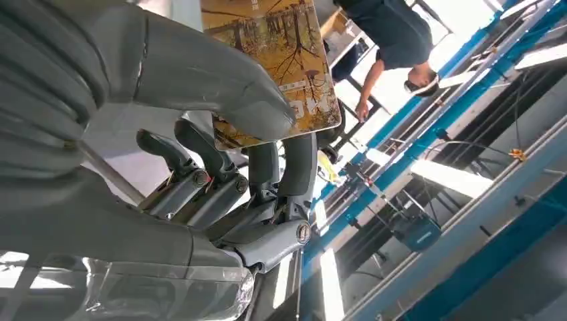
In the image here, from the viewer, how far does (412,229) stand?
196.0 cm

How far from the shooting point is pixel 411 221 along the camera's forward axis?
6.493 feet

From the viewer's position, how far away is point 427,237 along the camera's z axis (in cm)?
191.4

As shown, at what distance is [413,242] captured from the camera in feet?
6.350
